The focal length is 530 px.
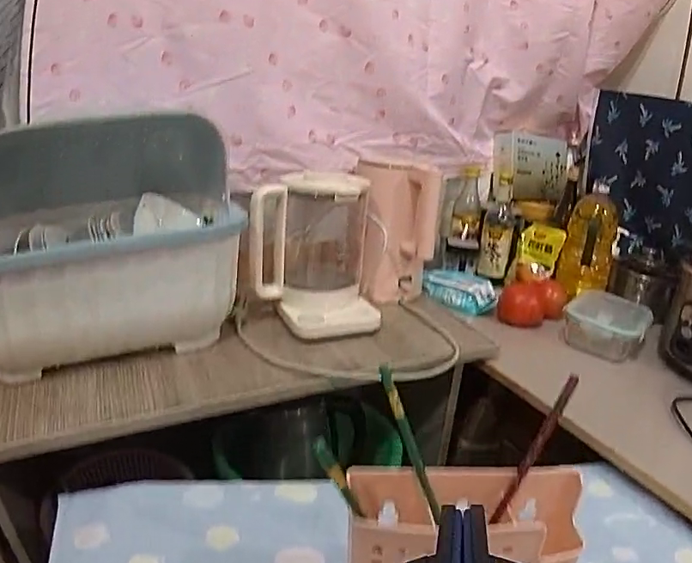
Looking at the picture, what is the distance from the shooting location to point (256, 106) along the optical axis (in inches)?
34.89

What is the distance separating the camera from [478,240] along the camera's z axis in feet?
3.737

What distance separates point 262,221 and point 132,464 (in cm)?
38.7

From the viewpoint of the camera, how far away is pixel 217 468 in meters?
0.835

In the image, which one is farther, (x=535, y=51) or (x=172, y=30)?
(x=535, y=51)

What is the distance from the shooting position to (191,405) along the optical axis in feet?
1.944

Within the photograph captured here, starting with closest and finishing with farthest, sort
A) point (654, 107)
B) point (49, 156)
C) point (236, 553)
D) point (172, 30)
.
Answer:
point (236, 553), point (49, 156), point (172, 30), point (654, 107)

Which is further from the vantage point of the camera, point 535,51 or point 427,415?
point 535,51

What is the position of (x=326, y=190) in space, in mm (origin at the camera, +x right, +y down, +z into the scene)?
(-30, -128, 741)

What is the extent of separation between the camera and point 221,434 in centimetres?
86.9

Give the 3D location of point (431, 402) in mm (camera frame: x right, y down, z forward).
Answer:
(146, 208, 888)

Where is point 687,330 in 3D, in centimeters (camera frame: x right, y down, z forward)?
(56.4, 6.4, 75.0)

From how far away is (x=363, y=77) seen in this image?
0.956 m

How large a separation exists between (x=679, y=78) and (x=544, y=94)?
366 mm

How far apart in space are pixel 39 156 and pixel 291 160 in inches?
17.84

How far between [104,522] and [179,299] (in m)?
0.290

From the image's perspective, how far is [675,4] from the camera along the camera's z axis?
3.479 ft

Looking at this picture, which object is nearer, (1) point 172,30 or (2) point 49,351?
(2) point 49,351

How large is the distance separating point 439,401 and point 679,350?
432 mm

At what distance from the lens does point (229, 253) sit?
689 millimetres

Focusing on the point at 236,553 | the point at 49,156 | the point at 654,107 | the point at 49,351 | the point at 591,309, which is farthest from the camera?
the point at 654,107

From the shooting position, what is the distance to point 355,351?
745 millimetres

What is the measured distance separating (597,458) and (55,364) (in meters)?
0.738
